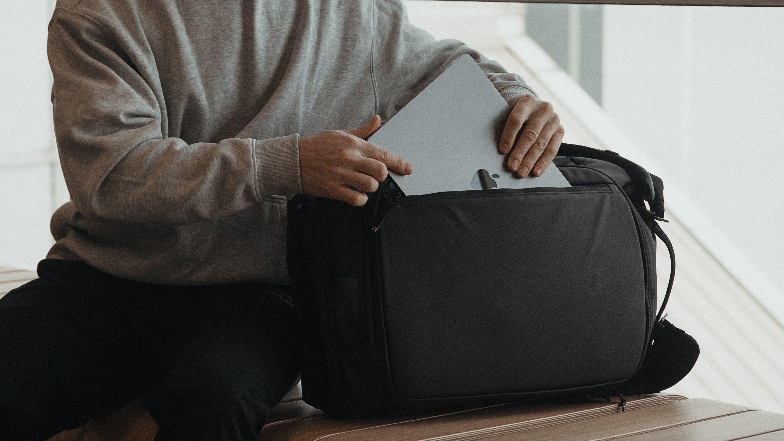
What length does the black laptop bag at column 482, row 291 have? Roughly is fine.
It's about 483 mm long.

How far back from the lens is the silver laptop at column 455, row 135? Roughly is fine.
I'd estimate 1126 mm.

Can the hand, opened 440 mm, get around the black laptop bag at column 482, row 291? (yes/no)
Yes.

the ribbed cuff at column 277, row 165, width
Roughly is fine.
About 71 mm across.

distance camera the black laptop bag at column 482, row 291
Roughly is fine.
Close to 1083 mm.

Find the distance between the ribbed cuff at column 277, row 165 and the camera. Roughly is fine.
I'd say 1085 mm.

